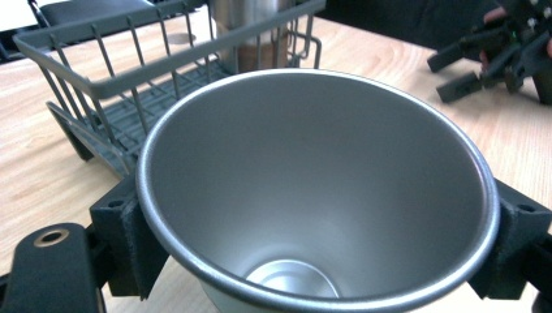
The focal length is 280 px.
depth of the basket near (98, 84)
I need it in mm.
133 millimetres from the camera.
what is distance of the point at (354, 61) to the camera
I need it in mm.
Roughly 409 millimetres from the viewpoint.
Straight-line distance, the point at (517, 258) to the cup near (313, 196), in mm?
I get 80 millimetres.
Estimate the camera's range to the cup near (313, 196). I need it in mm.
The cup near (313, 196) sits about 136 millimetres away.
